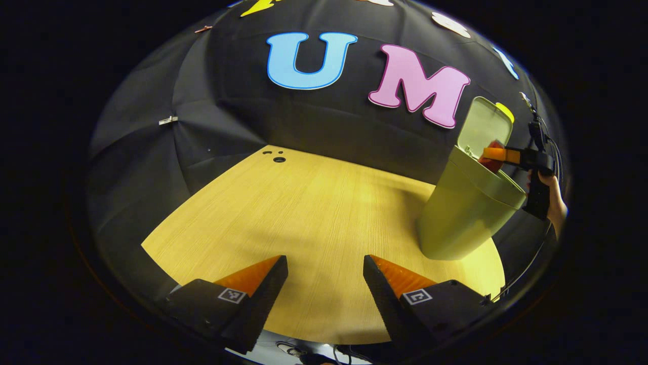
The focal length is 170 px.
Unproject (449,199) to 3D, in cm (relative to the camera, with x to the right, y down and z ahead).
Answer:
(29.0, 3.1, 29.6)

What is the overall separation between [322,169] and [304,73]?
44.6 cm

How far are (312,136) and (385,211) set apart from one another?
447 mm

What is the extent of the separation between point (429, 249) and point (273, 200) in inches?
18.38

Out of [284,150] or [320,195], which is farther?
[284,150]

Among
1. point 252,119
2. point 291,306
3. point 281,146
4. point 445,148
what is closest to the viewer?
point 291,306

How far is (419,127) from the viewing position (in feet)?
1.657

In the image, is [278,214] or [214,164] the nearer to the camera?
[278,214]

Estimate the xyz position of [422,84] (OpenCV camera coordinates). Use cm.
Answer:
(34.8, -41.7, 38.4)

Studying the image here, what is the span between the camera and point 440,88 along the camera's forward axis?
1.204 ft

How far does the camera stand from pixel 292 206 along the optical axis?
45.4 centimetres

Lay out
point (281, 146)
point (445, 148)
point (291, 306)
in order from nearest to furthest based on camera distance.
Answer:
point (291, 306) → point (445, 148) → point (281, 146)

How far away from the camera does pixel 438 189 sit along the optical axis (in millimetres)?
369

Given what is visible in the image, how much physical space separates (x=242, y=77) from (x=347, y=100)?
1.514ft

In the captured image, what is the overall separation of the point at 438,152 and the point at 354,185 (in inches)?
15.53

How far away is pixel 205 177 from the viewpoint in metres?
0.674

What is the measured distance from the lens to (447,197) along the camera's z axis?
30.5cm

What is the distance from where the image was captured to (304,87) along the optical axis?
0.491m

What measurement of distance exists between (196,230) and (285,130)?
1.840ft

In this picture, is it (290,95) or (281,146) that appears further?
(281,146)

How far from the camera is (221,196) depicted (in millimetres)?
424

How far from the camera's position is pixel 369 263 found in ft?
0.436

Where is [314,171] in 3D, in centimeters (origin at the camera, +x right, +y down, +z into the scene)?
(-4.2, -7.5, 64.2)
